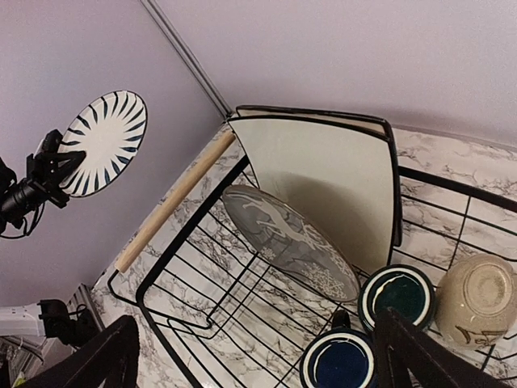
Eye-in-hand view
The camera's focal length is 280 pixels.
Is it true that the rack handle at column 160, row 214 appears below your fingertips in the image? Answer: no
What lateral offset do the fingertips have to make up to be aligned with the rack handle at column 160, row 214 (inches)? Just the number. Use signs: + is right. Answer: -4.7
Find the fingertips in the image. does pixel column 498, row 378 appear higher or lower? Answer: lower
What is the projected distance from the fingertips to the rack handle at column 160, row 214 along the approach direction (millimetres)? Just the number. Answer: 242
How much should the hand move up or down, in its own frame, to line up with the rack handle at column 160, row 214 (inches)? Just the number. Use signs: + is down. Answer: 3.6
